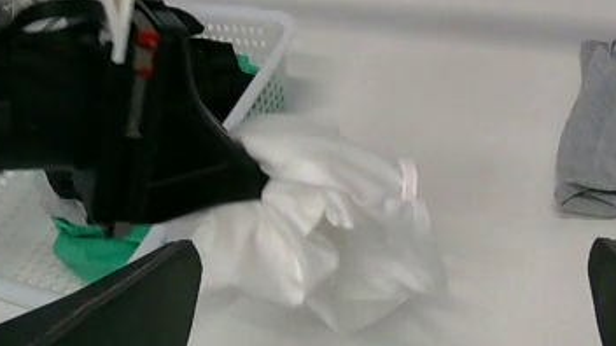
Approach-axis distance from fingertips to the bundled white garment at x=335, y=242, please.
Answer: 12.4 cm
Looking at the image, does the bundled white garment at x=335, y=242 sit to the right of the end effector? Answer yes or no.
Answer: no
